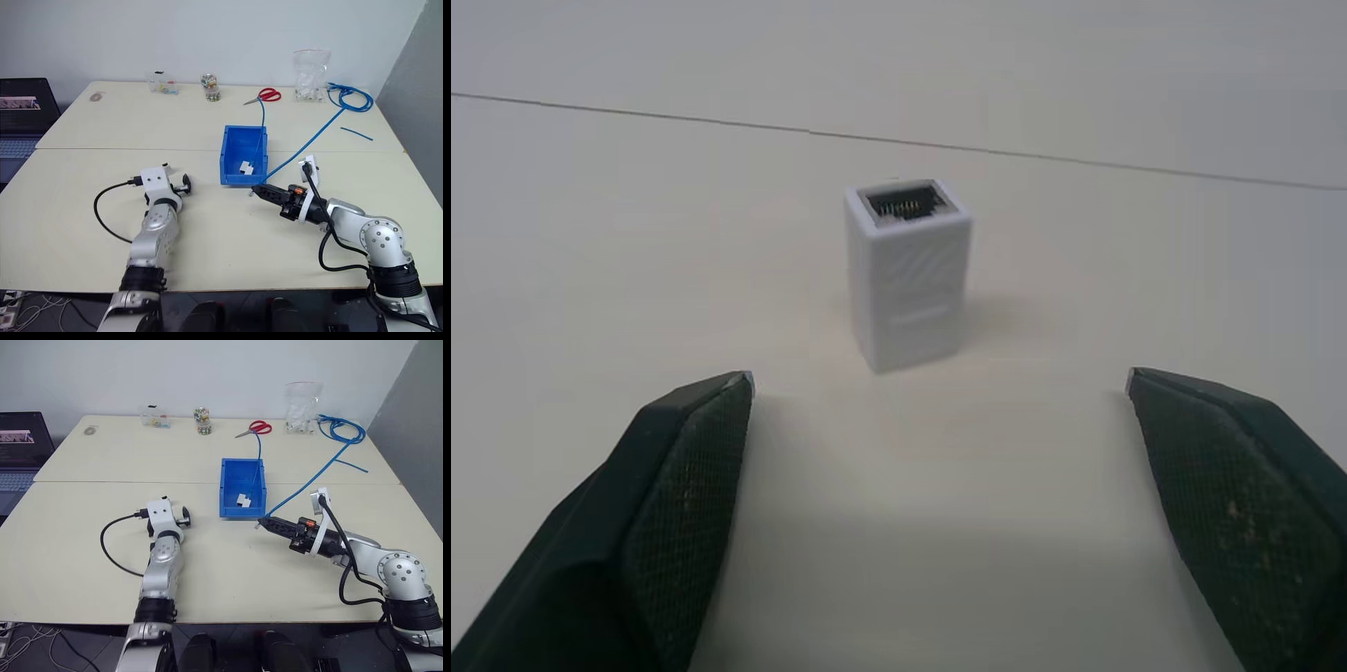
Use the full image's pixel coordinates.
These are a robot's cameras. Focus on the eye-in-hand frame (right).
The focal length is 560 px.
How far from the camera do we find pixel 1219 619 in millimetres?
71

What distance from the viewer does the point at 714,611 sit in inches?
3.45

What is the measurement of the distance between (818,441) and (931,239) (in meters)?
0.046

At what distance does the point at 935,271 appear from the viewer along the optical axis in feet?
0.354

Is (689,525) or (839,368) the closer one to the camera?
(689,525)

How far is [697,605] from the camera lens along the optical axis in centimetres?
7.2

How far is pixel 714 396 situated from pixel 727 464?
0.011 metres

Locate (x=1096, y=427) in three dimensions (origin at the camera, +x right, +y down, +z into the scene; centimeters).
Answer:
(4.0, 1.9, 11.3)

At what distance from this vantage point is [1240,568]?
67 millimetres

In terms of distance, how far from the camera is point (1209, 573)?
0.073 meters

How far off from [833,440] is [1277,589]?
0.248 feet

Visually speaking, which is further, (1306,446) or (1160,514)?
(1160,514)

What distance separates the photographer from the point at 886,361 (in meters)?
0.120

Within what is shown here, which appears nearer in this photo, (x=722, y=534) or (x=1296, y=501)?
(x=1296, y=501)

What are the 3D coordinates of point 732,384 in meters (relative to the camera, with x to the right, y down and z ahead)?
(-0.028, 0.008, 0.092)

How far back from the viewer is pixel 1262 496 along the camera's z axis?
2.52 inches

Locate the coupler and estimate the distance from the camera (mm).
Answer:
(910, 273), 106 mm

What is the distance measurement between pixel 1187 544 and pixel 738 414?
71 mm
